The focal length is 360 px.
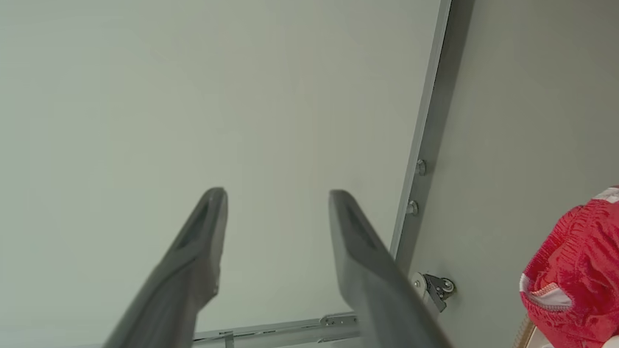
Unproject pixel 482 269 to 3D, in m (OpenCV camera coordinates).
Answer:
(0.322, 0.180, 0.718)

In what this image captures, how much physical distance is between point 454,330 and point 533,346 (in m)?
0.409

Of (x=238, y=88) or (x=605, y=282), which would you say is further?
(x=238, y=88)

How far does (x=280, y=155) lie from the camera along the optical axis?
2.357ft

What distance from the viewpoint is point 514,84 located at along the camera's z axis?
61.6 cm

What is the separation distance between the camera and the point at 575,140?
20.63 inches

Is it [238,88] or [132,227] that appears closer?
[238,88]

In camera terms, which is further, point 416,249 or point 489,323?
point 416,249

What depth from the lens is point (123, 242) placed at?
716 mm

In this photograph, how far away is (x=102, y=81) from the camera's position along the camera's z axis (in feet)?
1.876

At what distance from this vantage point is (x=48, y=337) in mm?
778

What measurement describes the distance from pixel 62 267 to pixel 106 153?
292 mm

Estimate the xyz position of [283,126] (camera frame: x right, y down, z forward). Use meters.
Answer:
(-0.050, -0.091, 0.692)

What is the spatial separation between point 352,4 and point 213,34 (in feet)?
0.787

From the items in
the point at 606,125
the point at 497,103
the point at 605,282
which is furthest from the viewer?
the point at 497,103

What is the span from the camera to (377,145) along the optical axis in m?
0.760

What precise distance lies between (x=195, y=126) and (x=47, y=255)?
42.3 cm

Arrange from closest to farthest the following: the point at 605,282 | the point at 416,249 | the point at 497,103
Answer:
the point at 605,282
the point at 497,103
the point at 416,249

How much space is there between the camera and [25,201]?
621 mm

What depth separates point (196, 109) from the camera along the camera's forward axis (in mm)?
636

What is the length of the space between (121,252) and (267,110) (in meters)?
0.434

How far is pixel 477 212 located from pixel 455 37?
346mm

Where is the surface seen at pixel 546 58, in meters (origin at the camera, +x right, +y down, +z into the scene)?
(0.344, -0.169, 0.557)
